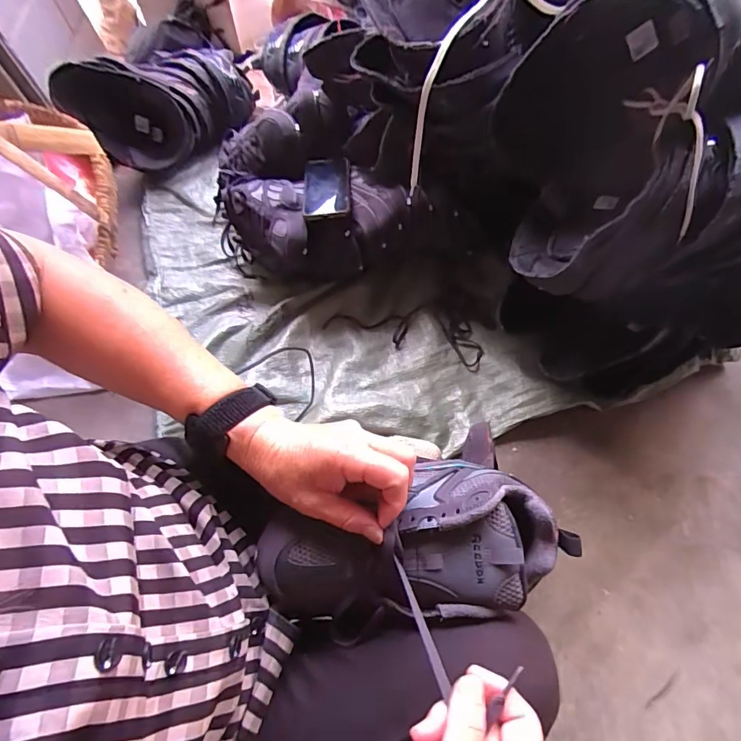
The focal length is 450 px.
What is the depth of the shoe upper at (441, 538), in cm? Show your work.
Edges: (259, 581), (573, 533)
Real size ≈ 25.4 cm
Size in the image = √((573 − 259)² + (581 − 533)²) = 318 px
Depth = focal length × real size / size in the image = 450 × 25.4 / 318 = 35.9 cm
